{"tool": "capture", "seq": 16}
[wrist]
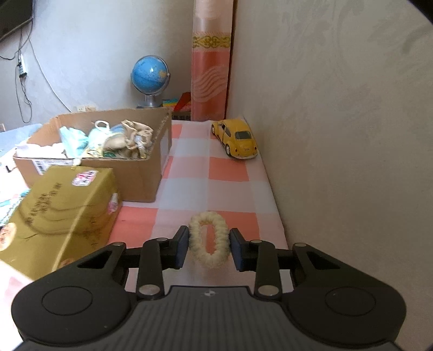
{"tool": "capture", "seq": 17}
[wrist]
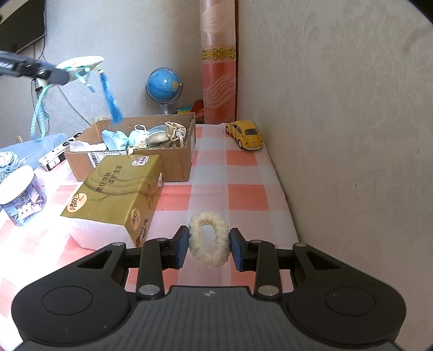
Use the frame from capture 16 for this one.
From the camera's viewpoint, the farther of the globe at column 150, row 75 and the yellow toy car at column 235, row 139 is the globe.
